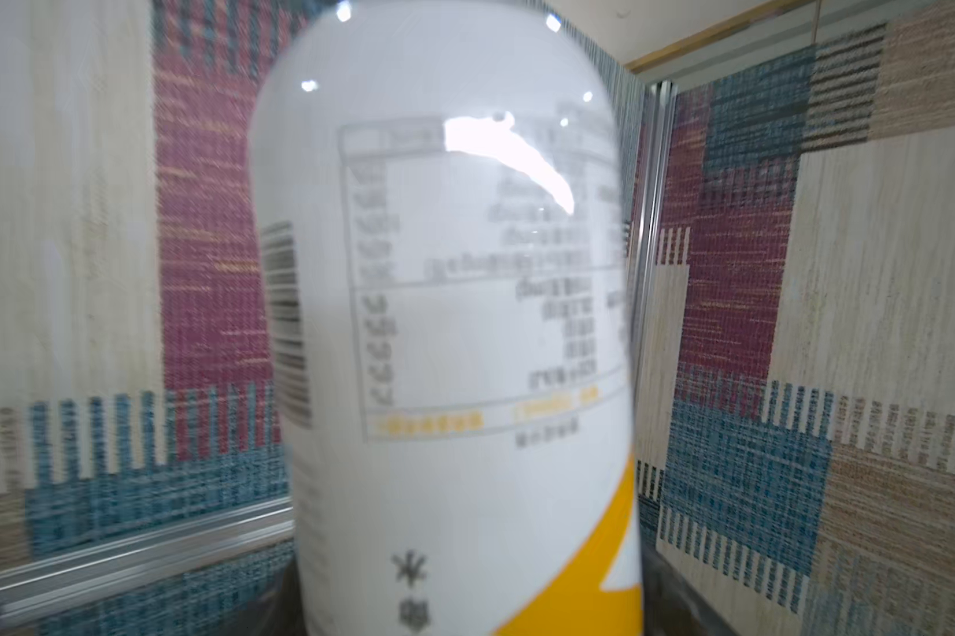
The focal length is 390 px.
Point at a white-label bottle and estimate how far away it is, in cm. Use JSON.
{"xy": [433, 140], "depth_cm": 5.7}
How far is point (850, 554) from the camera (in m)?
0.509
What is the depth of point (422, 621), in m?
0.061
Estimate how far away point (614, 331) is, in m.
0.072
